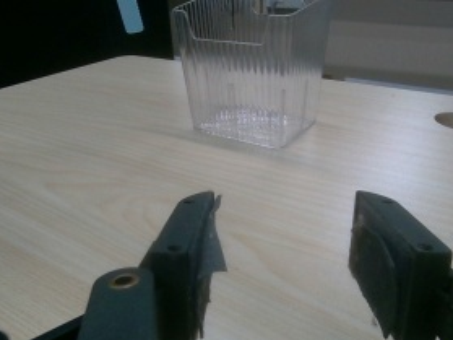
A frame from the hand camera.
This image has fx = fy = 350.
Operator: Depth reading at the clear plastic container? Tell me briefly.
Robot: Approximately 0.272 meters.
